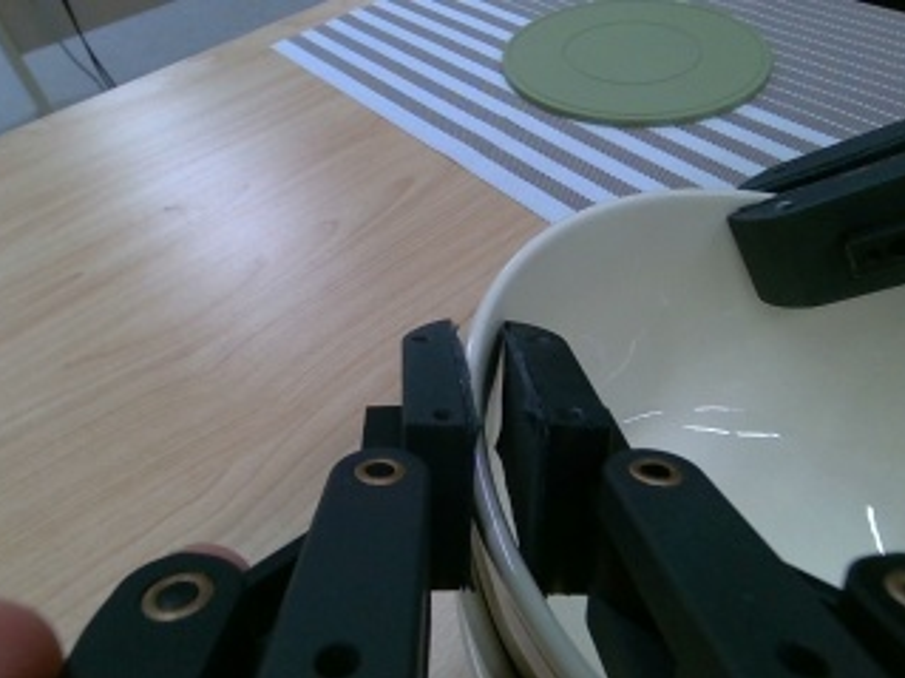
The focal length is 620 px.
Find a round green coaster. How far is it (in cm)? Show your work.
Location: (614, 63)
Opposite edges: (503, 63), (770, 63)
Span in the image = 770 - 503 = 267 px
Actual span ≈ 15.7 cm
Depth = focal length * actual span / span in the image = 620 * 15.7 / 267 = 36.5 cm
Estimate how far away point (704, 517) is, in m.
0.062
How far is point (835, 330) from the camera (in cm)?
13.9
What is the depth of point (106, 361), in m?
0.267
